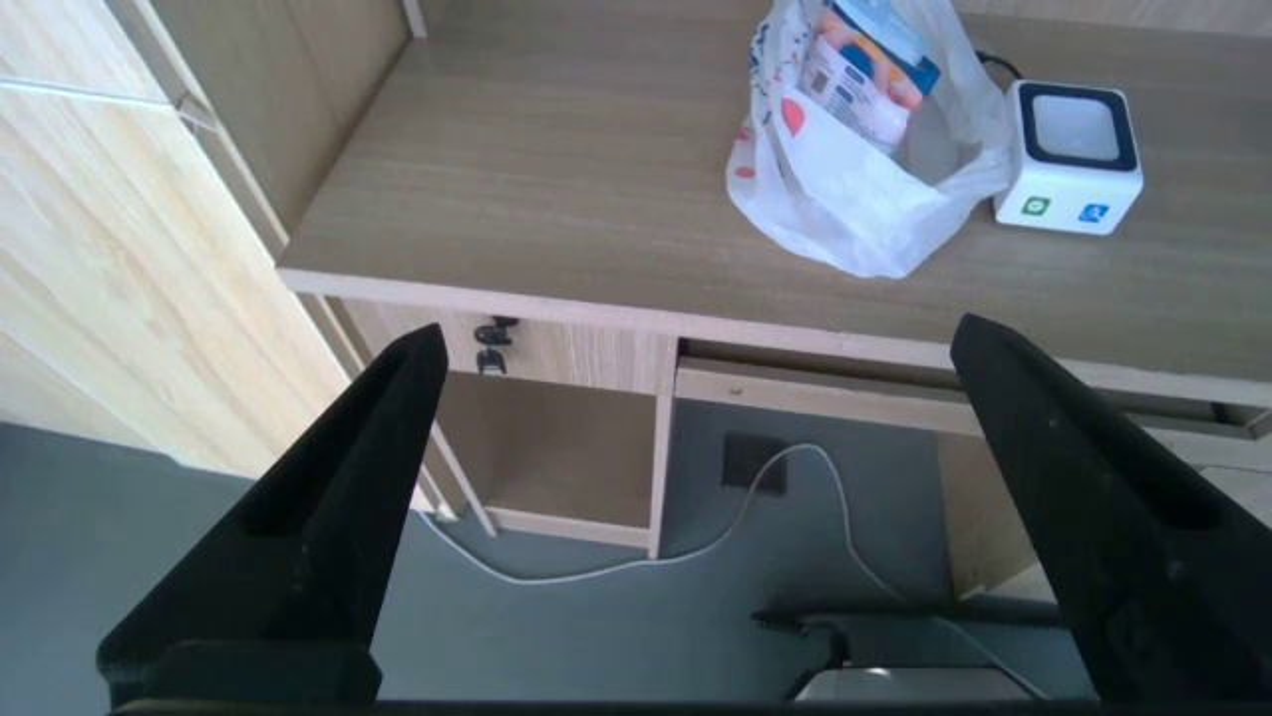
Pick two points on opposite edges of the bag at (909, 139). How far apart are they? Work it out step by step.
Real size: about 21.1 cm
Endpoints: (736, 139), (1010, 139)
Size in the image = 1010 - 736 = 274 px
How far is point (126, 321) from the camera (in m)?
0.697
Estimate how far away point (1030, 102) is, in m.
0.533
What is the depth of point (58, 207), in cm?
54.9
